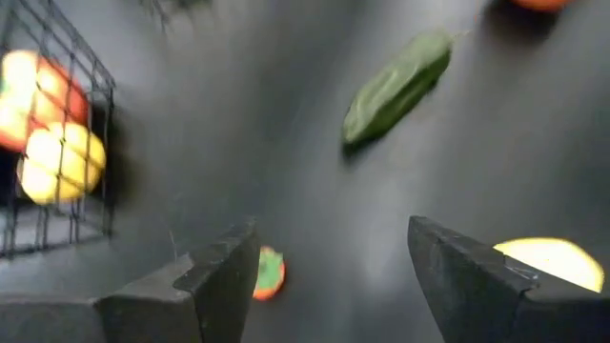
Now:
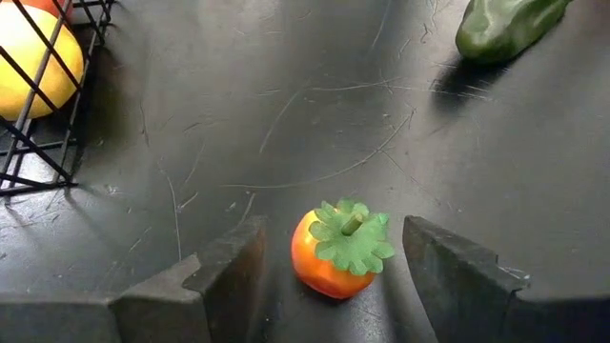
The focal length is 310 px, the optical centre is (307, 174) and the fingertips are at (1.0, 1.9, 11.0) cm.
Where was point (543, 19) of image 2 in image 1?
[408, 100]
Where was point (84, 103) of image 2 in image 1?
[108, 179]
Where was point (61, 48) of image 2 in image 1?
[91, 153]
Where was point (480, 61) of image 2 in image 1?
[357, 141]
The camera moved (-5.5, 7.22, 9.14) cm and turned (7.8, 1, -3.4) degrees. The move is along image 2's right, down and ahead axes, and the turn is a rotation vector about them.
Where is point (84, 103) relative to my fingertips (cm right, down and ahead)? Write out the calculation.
Match in image 1: (108, 179)
Lens distortion: small
With the camera's turn undone = (108, 179) rotated by (-7.8, -1, 3.4) degrees = (97, 210)
Parallax in y = 210 − 103 = 107 px
Pixels from centre = 210 − 174 = 36 px
Depth = (focal length × move down − pixels from centre × move ahead) / parallax = (310 × 7.22 − 36 × 9.14) / 107 = (2238.2 − 329.04) / 107 = 1909.16 / 107 = 17.8 cm
Right of the camera ≈ -13.0 cm
Down from the camera ≈ -4.2 cm
From the fingertips = (right, down, depth) − fingertips = (-13.0, -4.2, 17.8) − (1.0, 1.9, 11.0) = (-14.0, -6.1, 6.8) cm
Would closing now pinch that exact spot? no
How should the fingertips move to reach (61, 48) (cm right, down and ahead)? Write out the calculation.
Match in image 1: (91, 153)
Lens distortion: small
With the camera's turn undone = (91, 153) rotated by (-7.8, -1, 3.4) degrees = (84, 182)
Parallax in y = 182 − 48 = 134 px
Pixels from centre = 182 − 174 = 8 px
Depth = (focal length × move down − pixels from centre × move ahead) / parallax = (310 × 7.22 − 8 × 9.14) / 134 = (2238.2 − 73.12) / 134 = 2165.08 / 134 = 16.2 cm
Right of the camera ≈ -13.1 cm
Down from the camera ≈ -6.7 cm
From the fingertips = (right, down, depth) − fingertips = (-13.1, -6.7, 16.2) − (1.0, 1.9, 11.0) = (-14.1, -8.6, 5.2) cm
Would closing now pinch that exact spot? no
